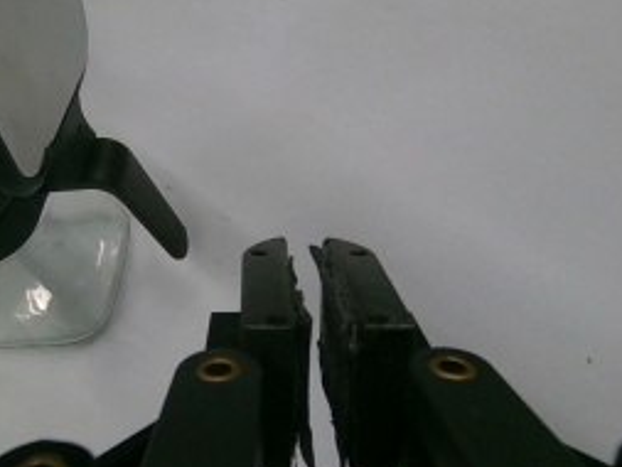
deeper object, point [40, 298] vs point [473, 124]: Point [473, 124]
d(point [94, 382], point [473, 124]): 20.3 cm
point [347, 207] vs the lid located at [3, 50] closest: The lid located at [3, 50]
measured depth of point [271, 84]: 28.8 cm
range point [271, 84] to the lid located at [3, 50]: 18.1 cm
